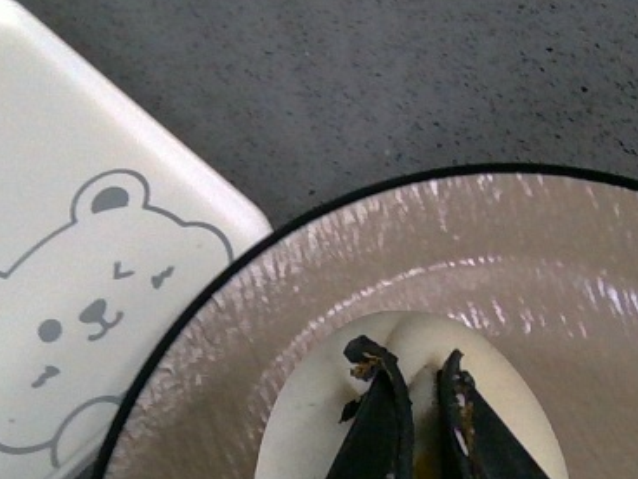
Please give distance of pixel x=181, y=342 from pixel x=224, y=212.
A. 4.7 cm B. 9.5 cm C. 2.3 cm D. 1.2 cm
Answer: B
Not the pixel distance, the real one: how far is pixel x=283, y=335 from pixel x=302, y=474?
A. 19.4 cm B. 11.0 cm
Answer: B
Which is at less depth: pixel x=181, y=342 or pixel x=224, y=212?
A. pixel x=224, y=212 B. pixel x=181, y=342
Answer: B
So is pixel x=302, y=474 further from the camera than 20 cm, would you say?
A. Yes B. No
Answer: B
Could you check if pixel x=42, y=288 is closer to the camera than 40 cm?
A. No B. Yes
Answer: B
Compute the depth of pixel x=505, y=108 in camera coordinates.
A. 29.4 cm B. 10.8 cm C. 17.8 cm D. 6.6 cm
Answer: A
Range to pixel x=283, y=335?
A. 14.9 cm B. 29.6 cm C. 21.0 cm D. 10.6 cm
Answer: C
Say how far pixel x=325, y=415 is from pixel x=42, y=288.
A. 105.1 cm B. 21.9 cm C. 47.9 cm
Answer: B
